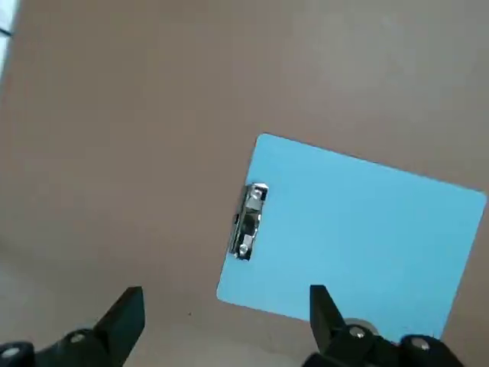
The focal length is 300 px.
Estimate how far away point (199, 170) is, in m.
0.371
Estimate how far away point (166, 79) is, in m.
0.359
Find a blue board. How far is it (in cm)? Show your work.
Position in the image: (379, 233)
Opposite edges: (261, 221), (461, 276)
Size in pixels = √((461 − 261)² + (276 − 221)²) = 207 px
True size ≈ 27.1 cm
Depth = focal length × true size / size in pixels = 300 × 27.1 / 207 = 39.3 cm
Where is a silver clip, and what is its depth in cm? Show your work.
Position in the image: (247, 218)
Opposite edges: (236, 258), (257, 183)
Size in pixels = √((257 − 236)² + (258 − 183)²) = 78 px
True size ≈ 9.8 cm
Depth = focal length × true size / size in pixels = 300 × 9.8 / 78 = 37.7 cm
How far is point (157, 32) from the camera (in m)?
0.354
